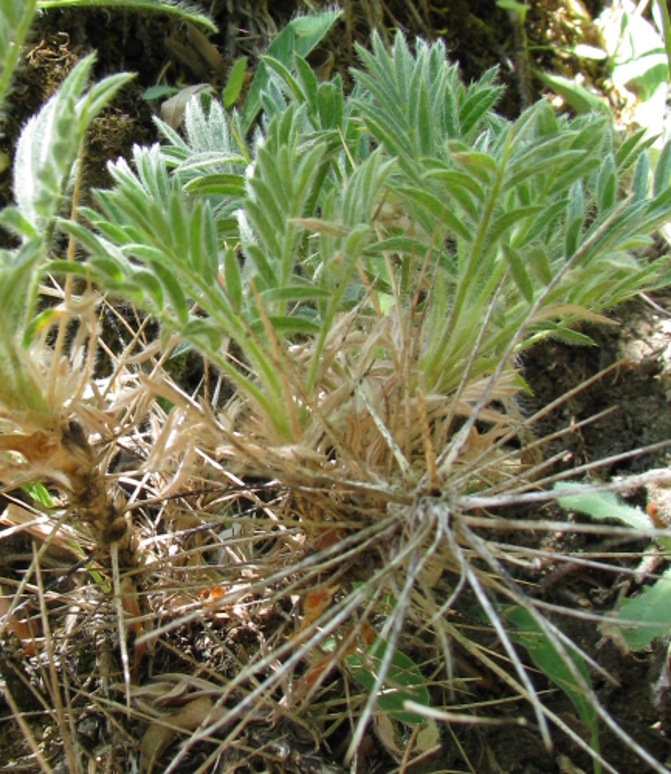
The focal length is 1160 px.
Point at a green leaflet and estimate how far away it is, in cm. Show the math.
Location: (284, 54)
Edges: (242, 124), (324, 11)
Apparent size = √((324 - 242)² + (124 - 11)²) = 140 px
Real size ≈ 4.0 cm
Distance from the camera = focal length × real size / apparent size = 1160 × 4.0 / 140 = 33.1 cm
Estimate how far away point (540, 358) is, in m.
0.32
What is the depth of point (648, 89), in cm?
36.8
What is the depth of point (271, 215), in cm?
22.9
